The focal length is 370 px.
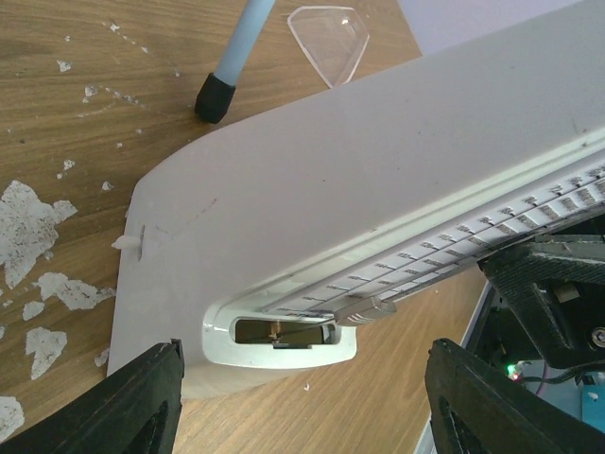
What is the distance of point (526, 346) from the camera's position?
0.411m

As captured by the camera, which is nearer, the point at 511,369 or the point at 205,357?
the point at 205,357

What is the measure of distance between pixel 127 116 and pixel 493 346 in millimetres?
433

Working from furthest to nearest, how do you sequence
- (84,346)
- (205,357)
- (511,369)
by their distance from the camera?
(511,369) > (84,346) > (205,357)

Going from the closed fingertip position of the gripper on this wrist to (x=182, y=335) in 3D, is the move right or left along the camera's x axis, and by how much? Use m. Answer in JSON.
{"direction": "left", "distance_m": 0.039}

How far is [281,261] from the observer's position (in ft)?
0.338

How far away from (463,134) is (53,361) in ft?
0.529

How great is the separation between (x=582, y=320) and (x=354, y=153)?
10.5 cm

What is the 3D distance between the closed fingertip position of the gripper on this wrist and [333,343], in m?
0.065

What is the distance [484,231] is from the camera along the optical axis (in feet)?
0.310

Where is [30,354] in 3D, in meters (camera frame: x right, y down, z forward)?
(-0.101, 0.046, 0.137)

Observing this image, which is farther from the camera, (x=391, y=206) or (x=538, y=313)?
(x=538, y=313)

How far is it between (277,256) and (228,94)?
0.149 metres

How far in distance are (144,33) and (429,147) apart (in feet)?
0.676

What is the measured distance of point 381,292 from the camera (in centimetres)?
12.0

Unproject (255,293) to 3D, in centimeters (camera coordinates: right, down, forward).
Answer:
(-1.3, 1.9, 11.0)

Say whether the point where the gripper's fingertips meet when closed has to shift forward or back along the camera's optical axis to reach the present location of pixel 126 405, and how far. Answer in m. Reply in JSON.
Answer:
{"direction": "back", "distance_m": 0.027}

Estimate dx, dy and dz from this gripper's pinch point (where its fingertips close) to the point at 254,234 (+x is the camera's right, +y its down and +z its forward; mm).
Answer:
(-15, -33, 16)

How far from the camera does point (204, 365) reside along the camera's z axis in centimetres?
11.6

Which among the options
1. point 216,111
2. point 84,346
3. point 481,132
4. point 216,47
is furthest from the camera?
point 216,47

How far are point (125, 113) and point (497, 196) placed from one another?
18.5 centimetres

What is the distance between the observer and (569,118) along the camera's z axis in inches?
2.97

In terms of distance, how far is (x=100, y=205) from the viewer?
0.562ft

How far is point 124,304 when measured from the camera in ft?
0.500

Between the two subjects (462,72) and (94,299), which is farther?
(94,299)

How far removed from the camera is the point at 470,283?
0.460 metres

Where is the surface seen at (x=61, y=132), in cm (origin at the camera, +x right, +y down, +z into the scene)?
(-11.0, -4.5, 16.9)
